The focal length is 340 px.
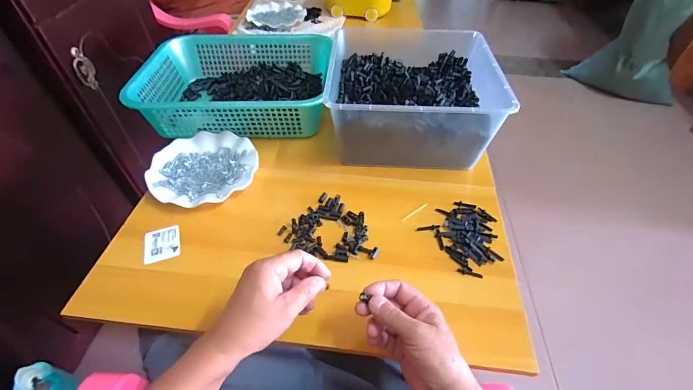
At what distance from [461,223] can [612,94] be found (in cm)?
167.9

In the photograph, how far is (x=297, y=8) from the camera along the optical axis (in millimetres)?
1094

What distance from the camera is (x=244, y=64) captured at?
81.6 centimetres

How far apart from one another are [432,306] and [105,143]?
0.836 metres

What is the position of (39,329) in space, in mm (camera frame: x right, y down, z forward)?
(-675, 295, 744)

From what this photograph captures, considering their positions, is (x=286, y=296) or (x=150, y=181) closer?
(x=286, y=296)

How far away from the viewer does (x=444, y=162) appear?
0.592 m

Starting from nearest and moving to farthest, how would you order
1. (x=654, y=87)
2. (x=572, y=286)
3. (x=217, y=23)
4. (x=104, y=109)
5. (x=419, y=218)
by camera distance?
(x=419, y=218) < (x=104, y=109) < (x=217, y=23) < (x=654, y=87) < (x=572, y=286)

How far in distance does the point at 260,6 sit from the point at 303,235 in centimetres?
90.6

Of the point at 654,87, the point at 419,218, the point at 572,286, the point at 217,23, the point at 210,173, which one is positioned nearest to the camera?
the point at 419,218

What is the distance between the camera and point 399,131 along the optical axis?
21.75 inches

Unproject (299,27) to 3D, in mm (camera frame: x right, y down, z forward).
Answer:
(-141, -508, 1023)

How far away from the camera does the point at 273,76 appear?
0.766 meters

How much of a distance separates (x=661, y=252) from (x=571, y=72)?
3.253ft

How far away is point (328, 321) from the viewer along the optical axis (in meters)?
0.438

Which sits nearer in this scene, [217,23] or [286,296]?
[286,296]

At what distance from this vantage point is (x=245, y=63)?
81.5 cm

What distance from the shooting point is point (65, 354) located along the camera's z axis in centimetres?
80.7

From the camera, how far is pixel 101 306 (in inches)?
17.78

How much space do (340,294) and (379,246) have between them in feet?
0.303

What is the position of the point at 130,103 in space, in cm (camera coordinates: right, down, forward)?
(-38.5, -16.3, 60.3)

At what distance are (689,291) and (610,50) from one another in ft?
3.605
